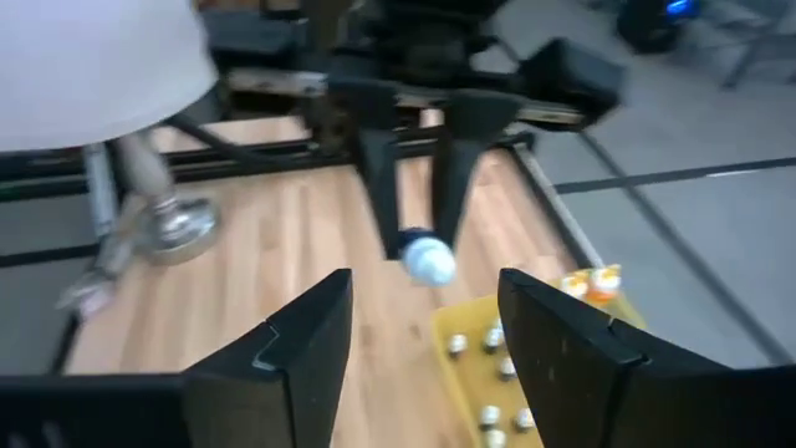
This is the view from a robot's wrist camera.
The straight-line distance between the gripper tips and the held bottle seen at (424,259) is 38 millimeters.
